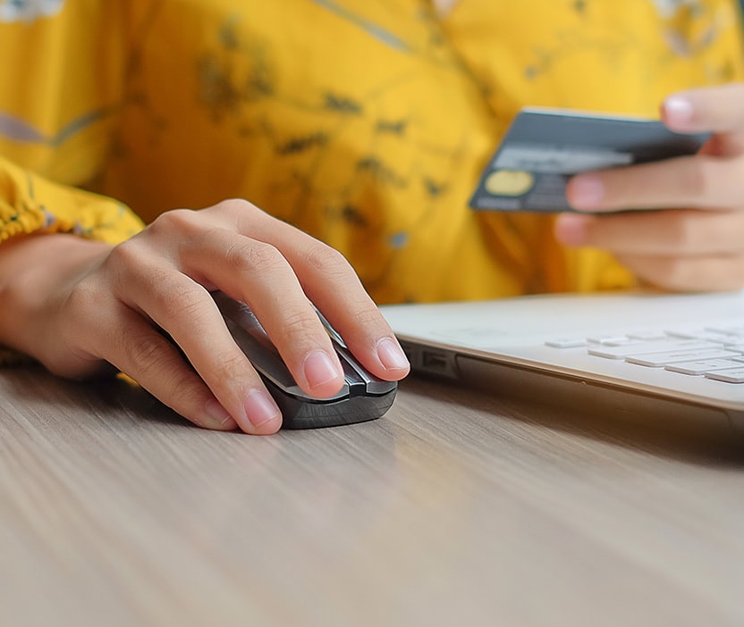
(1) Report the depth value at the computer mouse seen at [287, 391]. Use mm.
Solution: ~365 millimeters
